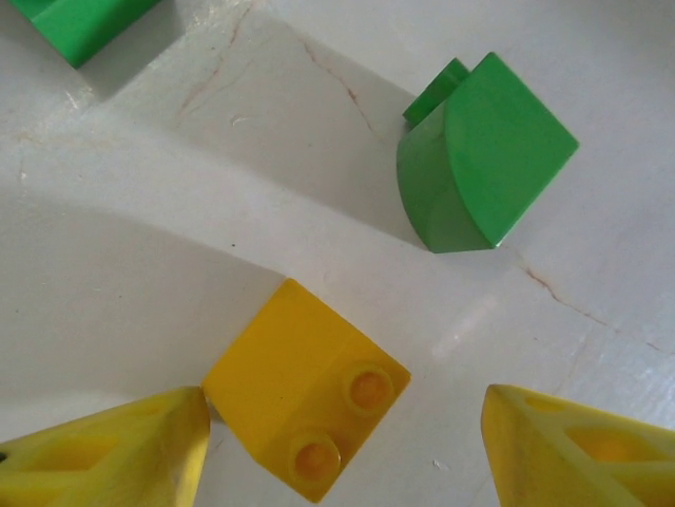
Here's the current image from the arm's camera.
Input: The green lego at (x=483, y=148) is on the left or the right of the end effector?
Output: right
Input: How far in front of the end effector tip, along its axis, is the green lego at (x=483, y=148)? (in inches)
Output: 0.7 inches
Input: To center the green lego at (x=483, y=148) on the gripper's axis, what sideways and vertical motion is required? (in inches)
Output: right 1.1 inches / up 2.1 inches
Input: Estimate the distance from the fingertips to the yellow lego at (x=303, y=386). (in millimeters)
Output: 17 millimeters
